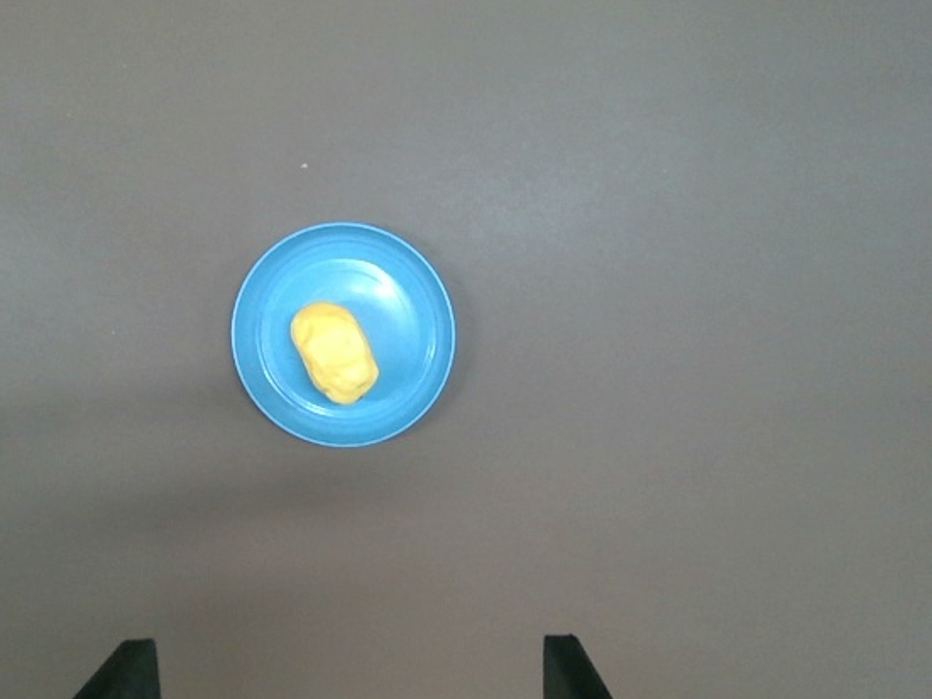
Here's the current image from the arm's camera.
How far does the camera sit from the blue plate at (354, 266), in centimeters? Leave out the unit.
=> 58
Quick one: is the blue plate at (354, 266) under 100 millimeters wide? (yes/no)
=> no
